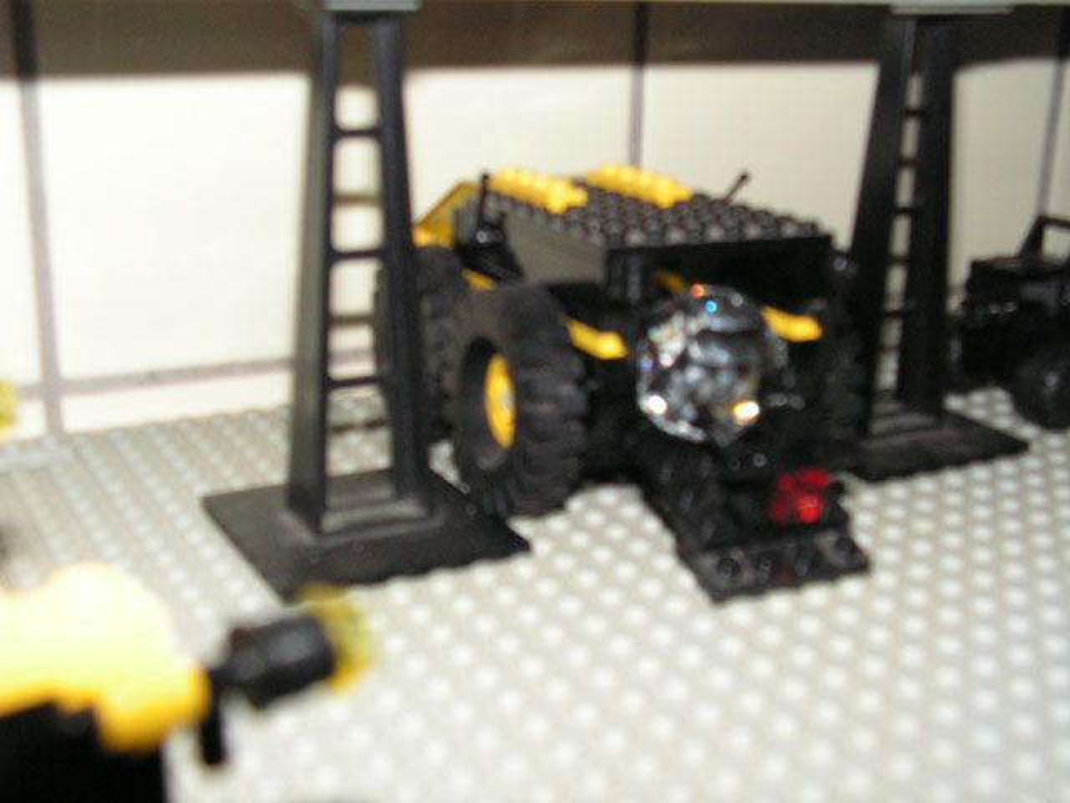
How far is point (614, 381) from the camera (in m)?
0.256
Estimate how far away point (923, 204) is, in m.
0.286
